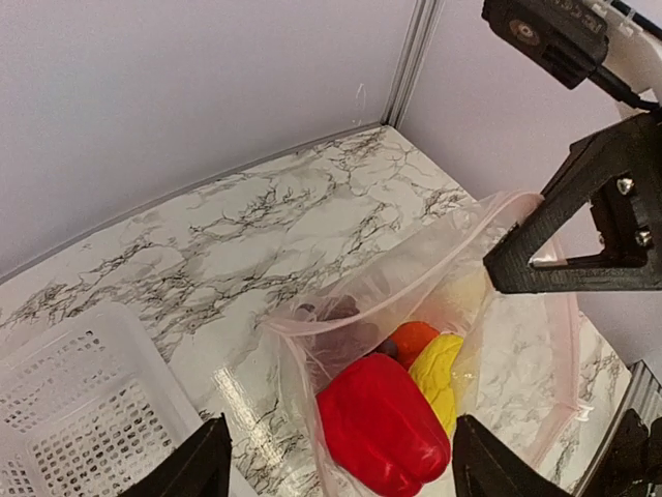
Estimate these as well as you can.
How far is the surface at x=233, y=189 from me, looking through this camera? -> around 529 mm
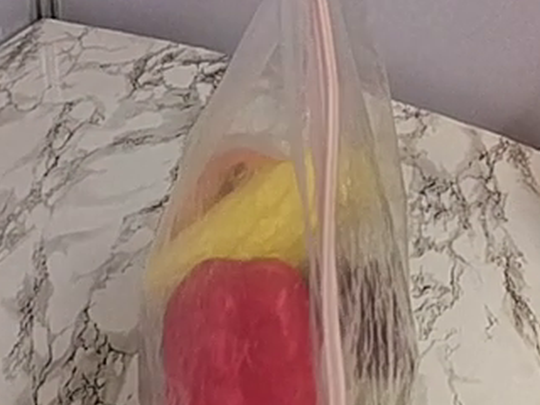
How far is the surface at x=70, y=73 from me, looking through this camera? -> around 641 mm
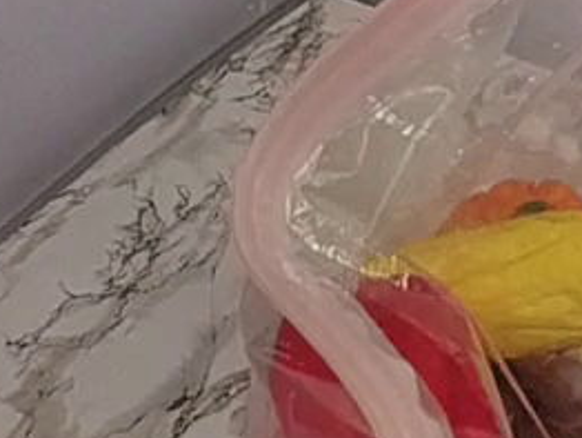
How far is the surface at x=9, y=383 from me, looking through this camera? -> around 437 mm
